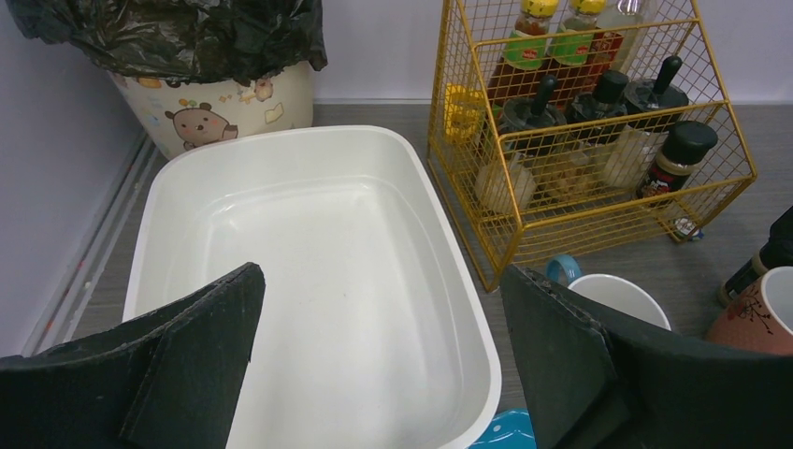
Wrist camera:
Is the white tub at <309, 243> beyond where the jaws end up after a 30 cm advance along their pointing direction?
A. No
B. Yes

A. No

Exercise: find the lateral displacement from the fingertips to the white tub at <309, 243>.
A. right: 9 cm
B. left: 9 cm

B. left: 9 cm

